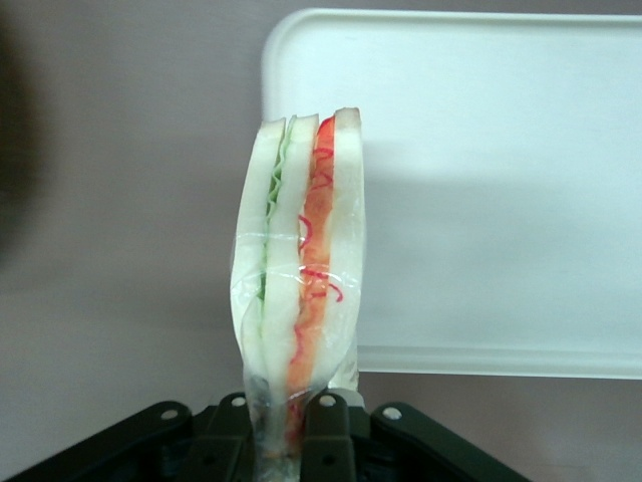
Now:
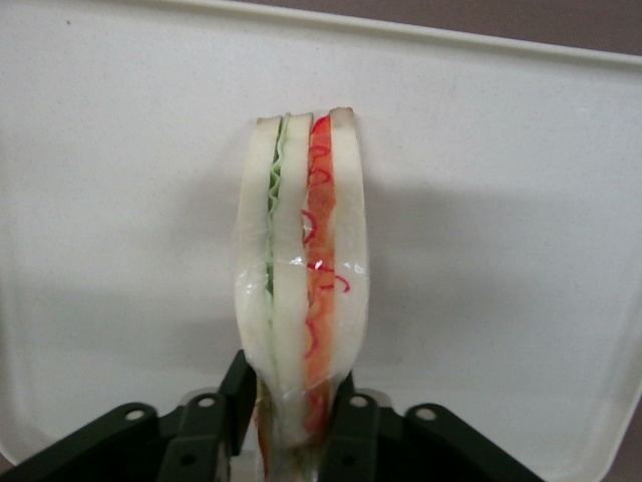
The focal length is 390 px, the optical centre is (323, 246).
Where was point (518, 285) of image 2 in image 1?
out of view
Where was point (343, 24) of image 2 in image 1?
[542, 18]
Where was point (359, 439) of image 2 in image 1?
on the gripper
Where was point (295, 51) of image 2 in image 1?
[505, 41]
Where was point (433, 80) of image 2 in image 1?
[608, 51]
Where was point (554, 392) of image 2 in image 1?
out of view
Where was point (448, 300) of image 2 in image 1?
[607, 220]
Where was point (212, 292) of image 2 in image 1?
[429, 224]
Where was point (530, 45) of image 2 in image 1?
out of view
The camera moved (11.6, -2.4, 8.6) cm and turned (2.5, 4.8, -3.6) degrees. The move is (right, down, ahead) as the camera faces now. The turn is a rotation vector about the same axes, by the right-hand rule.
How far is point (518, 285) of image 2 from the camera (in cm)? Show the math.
Match in image 1: out of view, so can't triangulate
Depth by eye: about 21.6 cm
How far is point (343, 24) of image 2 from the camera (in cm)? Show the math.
Match in image 1: (542, 18)
Lens distortion: small
With the camera's turn undone = (542, 18) rotated by (-2.5, -4.8, 3.6) degrees = (509, 61)
Shift in x = 509 - 343 = 166 px
Pixels from centre = 509 - 323 = 186 px
Depth = (focal length * move right - pixels from centre * move ahead) / shift = (390 * 11.6 - 186 * 8.6) / 166 = (4524 - 1599.6) / 166 = 2924.4 / 166 = 17.6 cm
